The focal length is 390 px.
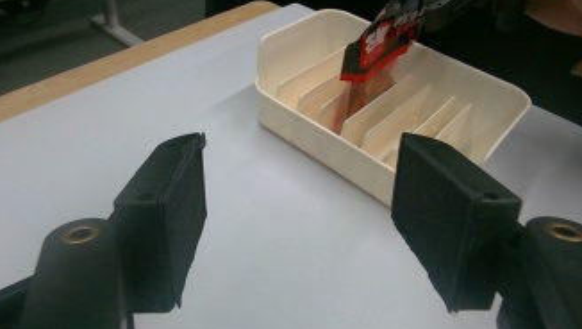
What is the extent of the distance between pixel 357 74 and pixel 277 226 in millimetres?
147

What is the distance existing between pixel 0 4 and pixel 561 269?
2.343m

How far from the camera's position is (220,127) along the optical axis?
1.378 feet

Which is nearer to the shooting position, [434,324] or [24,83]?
[434,324]

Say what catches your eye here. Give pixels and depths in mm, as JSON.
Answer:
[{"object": "packet", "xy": [377, 47], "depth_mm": 339}, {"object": "tray", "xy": [327, 145], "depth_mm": 365}]

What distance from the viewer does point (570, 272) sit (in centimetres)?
6.3

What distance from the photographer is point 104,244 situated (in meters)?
0.070

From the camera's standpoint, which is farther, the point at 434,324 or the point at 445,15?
the point at 445,15

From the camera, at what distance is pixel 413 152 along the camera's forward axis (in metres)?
0.099

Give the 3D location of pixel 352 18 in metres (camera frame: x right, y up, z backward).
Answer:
(0.068, 0.162, -0.441)

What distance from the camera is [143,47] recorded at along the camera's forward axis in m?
0.556

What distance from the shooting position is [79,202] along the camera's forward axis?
32.6cm

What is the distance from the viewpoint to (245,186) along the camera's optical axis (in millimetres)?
364

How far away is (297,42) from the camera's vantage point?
1.407ft

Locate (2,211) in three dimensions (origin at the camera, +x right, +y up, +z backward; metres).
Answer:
(-0.240, -0.039, -0.310)

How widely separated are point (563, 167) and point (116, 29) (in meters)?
1.853

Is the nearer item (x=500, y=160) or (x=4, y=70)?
(x=500, y=160)

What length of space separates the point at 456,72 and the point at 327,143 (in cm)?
15.1
